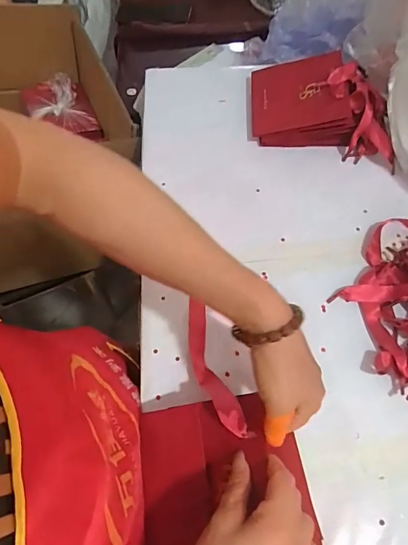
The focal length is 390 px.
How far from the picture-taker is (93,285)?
1.371 metres

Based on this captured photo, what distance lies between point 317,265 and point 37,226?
0.506 m

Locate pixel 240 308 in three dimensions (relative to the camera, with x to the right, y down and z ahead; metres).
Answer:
(0.026, 0.026, 0.273)

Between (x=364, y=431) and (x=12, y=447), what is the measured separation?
37.4 centimetres

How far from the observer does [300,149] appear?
587 mm

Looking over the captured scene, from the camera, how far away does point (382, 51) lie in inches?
22.60

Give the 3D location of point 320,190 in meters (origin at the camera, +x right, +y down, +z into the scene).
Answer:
(0.171, -0.119, 0.563)

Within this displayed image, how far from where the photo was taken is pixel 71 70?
3.043 feet

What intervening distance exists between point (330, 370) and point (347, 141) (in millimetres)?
345

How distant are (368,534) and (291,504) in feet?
0.568

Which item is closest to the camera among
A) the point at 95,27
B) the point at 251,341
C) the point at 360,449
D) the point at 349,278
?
the point at 251,341

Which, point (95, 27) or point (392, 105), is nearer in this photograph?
point (392, 105)

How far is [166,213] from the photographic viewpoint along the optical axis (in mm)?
256

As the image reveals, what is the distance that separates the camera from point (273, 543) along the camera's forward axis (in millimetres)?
252

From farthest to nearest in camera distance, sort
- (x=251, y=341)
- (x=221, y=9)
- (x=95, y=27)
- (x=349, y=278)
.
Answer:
(x=95, y=27)
(x=221, y=9)
(x=349, y=278)
(x=251, y=341)

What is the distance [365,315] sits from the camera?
47.1 centimetres

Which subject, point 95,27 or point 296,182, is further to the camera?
point 95,27

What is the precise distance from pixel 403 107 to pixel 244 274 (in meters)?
0.403

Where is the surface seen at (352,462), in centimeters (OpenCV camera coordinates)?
(15.5, 19.9, 40.4)

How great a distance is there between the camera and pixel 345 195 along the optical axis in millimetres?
556

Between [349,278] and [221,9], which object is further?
[221,9]

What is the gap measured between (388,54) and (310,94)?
0.130 metres

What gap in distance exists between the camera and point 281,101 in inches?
23.44
